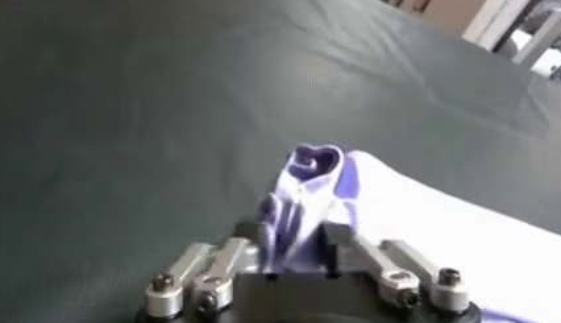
From this vantage point, how far off is the cloth at (447, 223) in metres? No need to be exact. Tell me briefly. -> 0.28m from the camera.
From this vantage point, how far off is the surface at (333, 131) in metres? No need to be exact. Tell me briefly. -> 0.29m from the camera.
From this vantage point, how far off is the surface at (136, 172) in metres? No need to be exact. Tell me briefly. -> 0.21m from the camera.
From this vantage point, how far off is the surface at (398, 103) in metres? No need to be exact. Tell me briefly. -> 0.34m from the camera.
From this vantage point, how far off is the surface at (208, 173) in metres? No need to be exact. Tell me briefly. -> 0.23m from the camera.
From this vantage point, how far off is the surface at (52, 7) in metres? No need to be exact. Tell me briefly. -> 0.26m from the camera.
Between the surface at (480, 67) and the surface at (161, 13), which is nearer the lens? Answer in a sentence. -> That's the surface at (161, 13).
